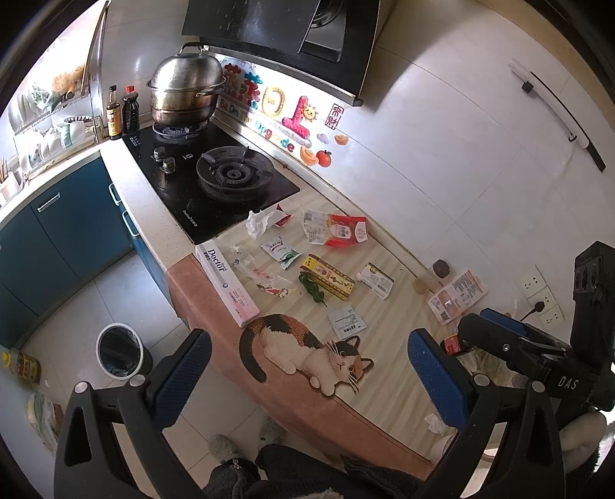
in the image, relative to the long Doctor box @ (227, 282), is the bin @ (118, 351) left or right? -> Left
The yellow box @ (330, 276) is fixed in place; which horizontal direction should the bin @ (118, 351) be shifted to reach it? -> Right
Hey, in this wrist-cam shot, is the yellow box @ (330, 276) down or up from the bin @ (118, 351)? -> Up
